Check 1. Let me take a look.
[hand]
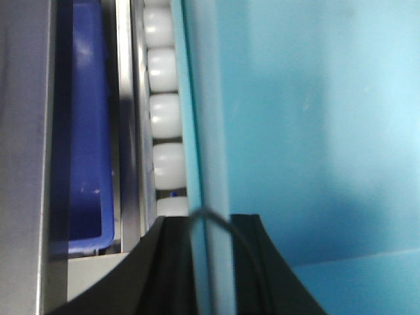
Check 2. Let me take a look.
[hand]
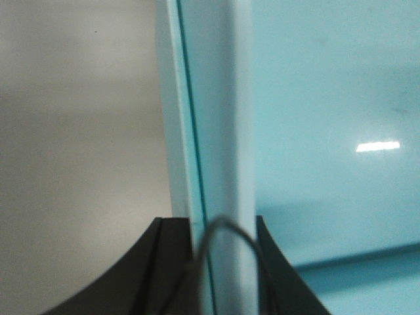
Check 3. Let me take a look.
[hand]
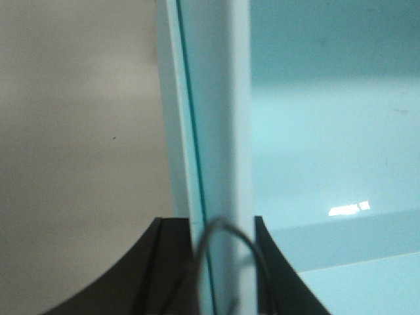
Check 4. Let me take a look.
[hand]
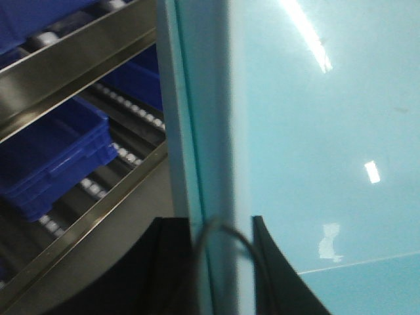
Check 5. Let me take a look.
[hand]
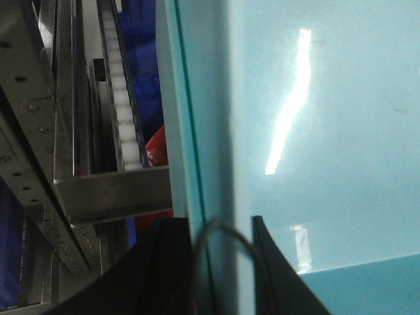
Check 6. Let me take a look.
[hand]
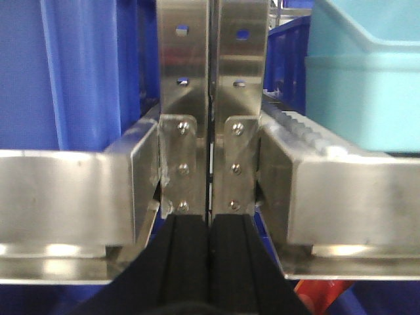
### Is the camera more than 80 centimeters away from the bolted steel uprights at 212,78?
no

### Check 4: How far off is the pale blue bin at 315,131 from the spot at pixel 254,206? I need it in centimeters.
Around 5.3 centimeters, point to point.

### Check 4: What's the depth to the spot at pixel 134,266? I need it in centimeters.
It's about 7.8 centimeters away.

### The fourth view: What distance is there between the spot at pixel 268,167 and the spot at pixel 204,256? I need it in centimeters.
My estimate is 9.1 centimeters.

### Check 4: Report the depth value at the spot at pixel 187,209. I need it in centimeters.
About 9.8 centimeters.

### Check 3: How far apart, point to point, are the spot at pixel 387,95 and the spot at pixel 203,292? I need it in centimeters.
Estimated: 19.1 centimeters.

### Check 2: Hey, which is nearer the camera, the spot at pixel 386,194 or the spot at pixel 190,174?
The spot at pixel 190,174 sits closer.

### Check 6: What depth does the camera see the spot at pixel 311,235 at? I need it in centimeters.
Around 23.2 centimeters.

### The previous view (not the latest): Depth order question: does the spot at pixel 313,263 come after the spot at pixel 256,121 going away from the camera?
yes

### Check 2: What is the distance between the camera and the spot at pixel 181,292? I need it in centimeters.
Somewhere near 7.0 centimeters.

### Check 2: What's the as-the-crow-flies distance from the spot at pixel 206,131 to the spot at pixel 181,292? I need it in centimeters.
They're about 4.0 centimeters apart.

